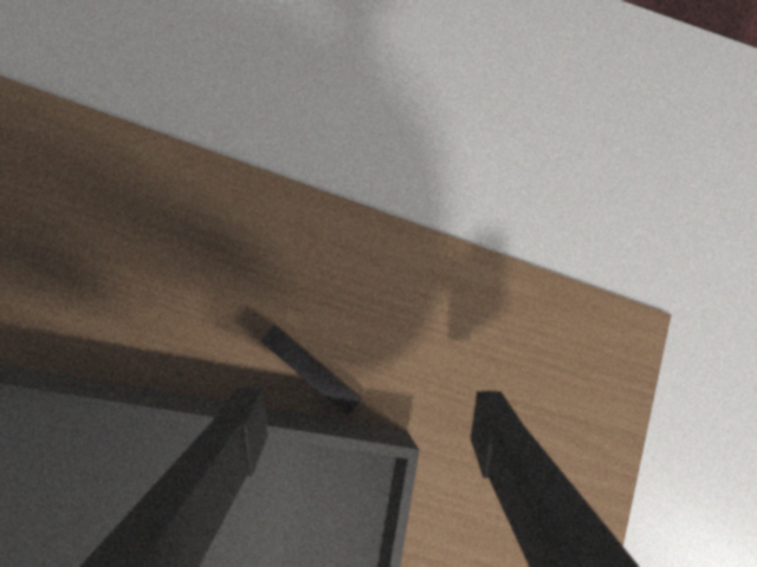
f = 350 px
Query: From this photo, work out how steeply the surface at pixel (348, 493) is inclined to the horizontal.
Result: around 0°
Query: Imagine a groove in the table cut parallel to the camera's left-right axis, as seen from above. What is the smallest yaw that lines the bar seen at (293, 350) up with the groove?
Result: around 40°
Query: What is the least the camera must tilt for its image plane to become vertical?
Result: around 81°
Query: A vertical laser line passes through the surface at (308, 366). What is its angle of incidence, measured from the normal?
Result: around 1°
